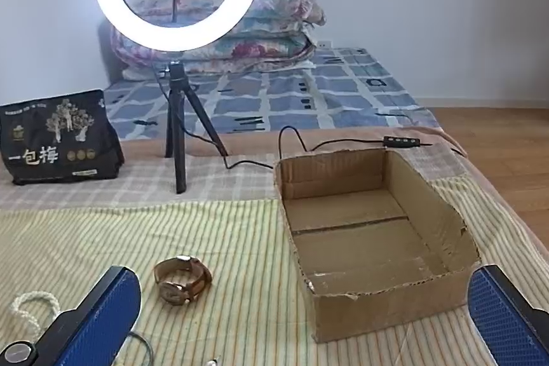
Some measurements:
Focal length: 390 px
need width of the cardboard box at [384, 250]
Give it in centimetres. around 18.5cm
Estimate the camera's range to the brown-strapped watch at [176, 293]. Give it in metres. around 0.362m
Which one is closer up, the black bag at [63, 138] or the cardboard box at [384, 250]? the cardboard box
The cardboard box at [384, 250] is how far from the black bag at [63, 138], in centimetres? around 54.5cm
